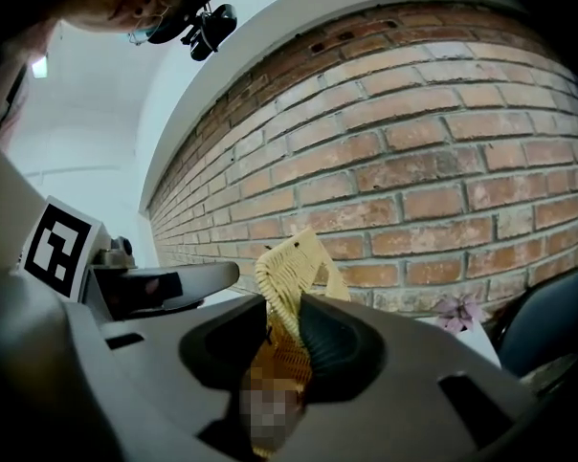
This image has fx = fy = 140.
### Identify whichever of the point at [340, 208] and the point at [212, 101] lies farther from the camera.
point at [212, 101]

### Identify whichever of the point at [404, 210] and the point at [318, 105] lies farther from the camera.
point at [318, 105]

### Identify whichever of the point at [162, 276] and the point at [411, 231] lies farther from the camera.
point at [411, 231]

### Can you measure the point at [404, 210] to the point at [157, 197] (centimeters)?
158.3

